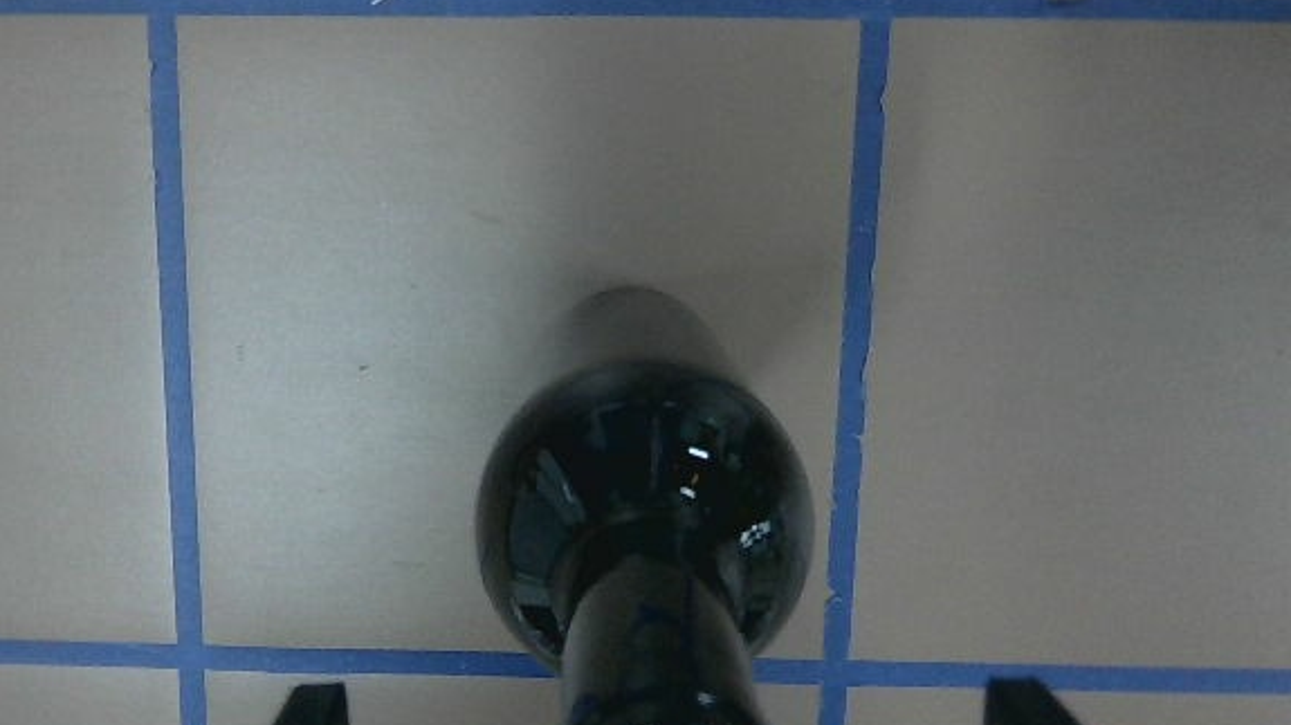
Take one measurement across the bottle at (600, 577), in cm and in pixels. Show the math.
Real span ~ 6.7 cm
Edge pixels: (483, 577), (802, 577)
Span in the image = 802 - 483 = 319 px
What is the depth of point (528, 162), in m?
0.358
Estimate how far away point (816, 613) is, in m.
0.382
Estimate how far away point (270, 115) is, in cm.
35.8
